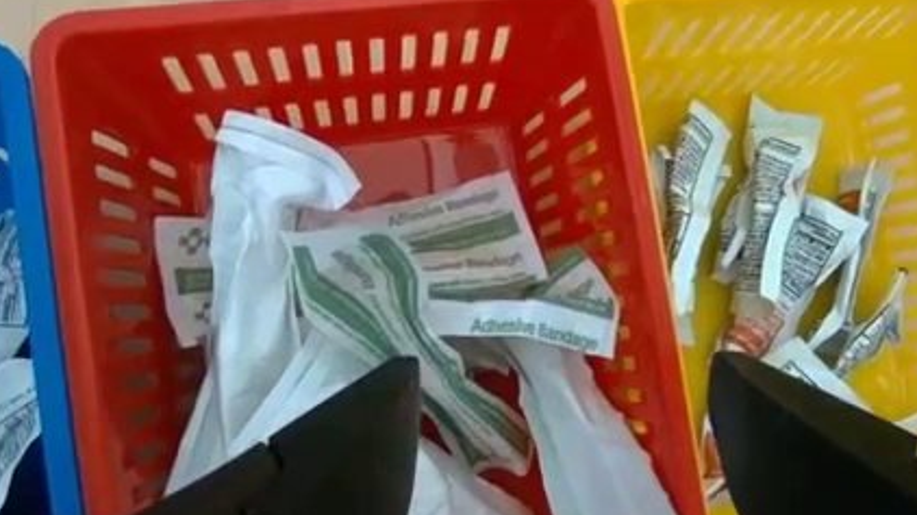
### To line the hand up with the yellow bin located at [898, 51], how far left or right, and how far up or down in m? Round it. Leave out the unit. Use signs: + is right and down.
[+0.10, -0.04]

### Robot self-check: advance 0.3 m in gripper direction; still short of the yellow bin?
no

